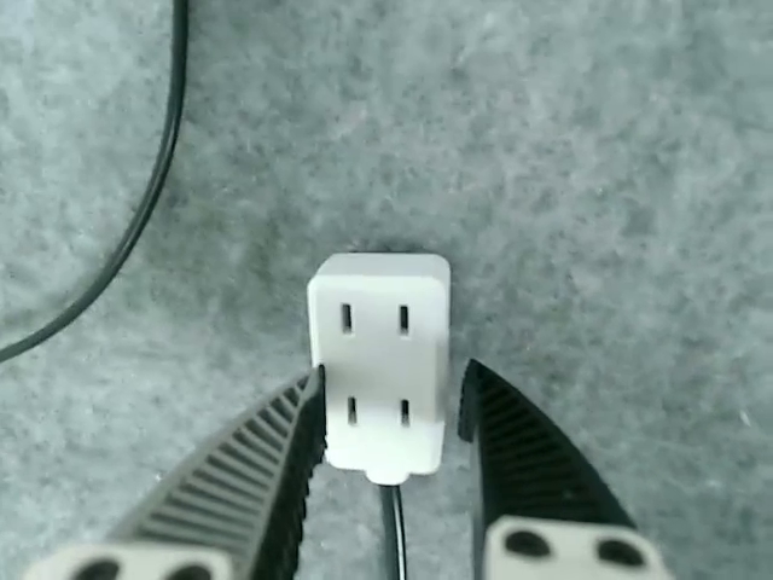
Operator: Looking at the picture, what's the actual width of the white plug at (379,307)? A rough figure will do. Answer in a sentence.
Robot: A grasp on the white plug at (379,307) requires a jaw opening of about 3 cm.
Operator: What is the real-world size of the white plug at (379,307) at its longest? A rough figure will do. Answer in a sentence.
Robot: The longest visible dimension of the white plug at (379,307) is 6 cm.
